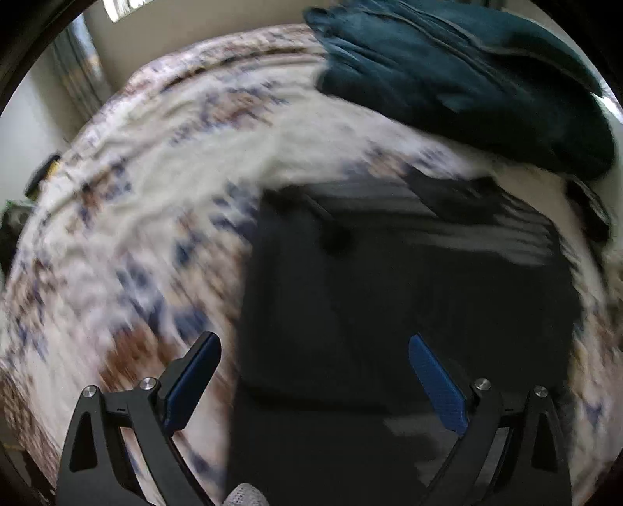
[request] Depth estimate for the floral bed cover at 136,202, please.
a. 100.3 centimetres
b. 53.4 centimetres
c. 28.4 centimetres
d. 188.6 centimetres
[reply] c
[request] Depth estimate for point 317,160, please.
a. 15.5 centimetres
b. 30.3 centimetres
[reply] b
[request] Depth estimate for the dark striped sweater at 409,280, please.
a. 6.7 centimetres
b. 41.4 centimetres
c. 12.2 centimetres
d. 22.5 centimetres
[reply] d
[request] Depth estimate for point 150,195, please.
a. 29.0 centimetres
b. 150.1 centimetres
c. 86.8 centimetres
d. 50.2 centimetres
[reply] a
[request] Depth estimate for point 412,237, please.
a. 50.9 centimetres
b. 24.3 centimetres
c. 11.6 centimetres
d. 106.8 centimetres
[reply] b
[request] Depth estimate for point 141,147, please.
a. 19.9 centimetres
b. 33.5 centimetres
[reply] b
